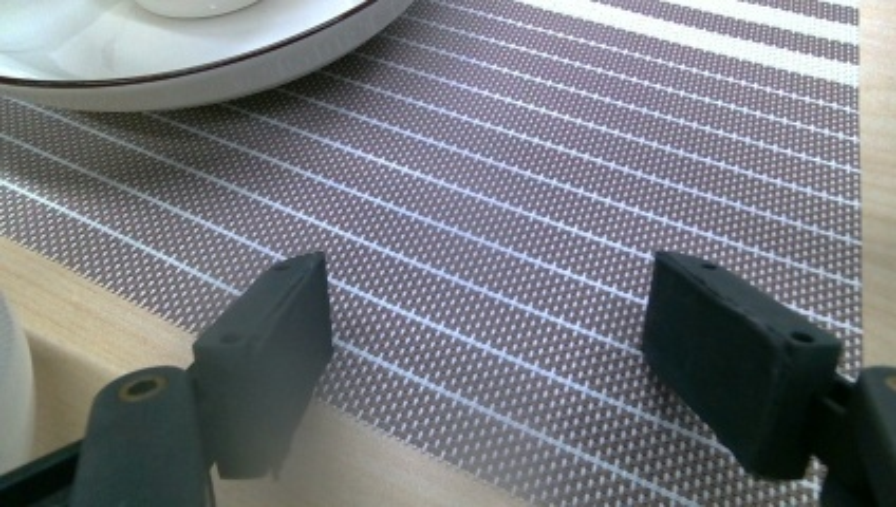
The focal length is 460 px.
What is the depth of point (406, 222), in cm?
12.2
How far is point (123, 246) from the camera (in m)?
0.119
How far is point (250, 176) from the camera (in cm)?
13.1
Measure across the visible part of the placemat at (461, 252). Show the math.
True size ≈ 21.1 cm
Endpoints: (41, 252), (859, 252)
Size in pixels = 859 − 41 = 818 px
